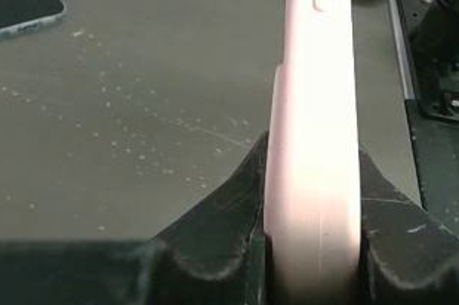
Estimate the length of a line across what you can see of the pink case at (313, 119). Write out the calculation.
True size ≈ 1.3 cm
Endpoints: (271, 119), (356, 119)
Size in pixels = 356 − 271 = 85 px
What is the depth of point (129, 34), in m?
0.52
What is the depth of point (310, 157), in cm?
8.1
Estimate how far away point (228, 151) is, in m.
0.47
